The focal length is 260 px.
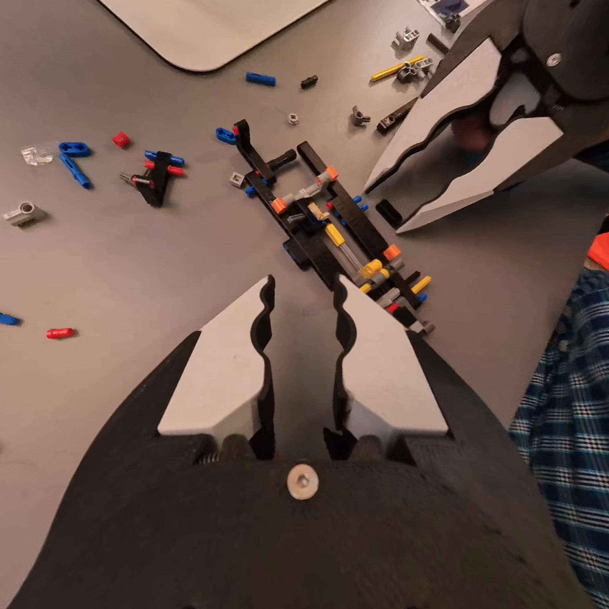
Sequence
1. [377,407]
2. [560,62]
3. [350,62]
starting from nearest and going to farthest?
[377,407] → [560,62] → [350,62]

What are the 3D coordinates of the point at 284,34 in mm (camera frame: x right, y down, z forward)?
(-18, -238, 225)

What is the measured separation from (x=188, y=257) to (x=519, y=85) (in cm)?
23.9

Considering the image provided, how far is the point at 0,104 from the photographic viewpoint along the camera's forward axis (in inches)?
6.36

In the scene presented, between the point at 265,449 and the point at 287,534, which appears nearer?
the point at 287,534

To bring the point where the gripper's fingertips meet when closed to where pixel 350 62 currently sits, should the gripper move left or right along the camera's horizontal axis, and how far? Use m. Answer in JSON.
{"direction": "right", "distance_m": 0.043}

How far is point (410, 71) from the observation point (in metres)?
0.239

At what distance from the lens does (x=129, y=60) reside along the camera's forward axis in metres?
0.188

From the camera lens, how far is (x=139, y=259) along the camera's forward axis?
16.1 centimetres

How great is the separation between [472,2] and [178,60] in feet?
1.146

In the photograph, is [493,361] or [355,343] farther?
[493,361]

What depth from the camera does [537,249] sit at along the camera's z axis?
0.780 ft

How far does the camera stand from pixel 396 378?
75 millimetres

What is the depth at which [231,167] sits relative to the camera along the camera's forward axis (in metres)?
0.188

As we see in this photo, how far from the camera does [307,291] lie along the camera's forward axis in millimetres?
181

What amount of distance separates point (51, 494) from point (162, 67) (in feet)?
0.926

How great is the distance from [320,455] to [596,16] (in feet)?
0.911

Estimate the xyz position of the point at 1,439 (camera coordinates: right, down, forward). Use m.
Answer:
(-0.153, 0.068, 0.129)

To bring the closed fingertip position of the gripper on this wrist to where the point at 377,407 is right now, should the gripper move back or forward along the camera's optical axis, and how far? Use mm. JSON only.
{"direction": "back", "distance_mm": 85}

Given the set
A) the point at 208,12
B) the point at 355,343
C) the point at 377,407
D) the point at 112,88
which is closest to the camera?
the point at 377,407

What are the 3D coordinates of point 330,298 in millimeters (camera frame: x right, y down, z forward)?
(19, -4, 184)

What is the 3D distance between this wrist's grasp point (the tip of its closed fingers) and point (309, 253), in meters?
0.033

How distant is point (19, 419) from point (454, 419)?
7.85 inches

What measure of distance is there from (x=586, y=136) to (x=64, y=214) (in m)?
0.308

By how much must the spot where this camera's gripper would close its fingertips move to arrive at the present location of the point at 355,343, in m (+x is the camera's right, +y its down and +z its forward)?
(0.017, 0.029, -0.064)

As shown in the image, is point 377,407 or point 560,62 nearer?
point 377,407

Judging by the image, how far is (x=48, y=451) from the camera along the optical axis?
0.132m
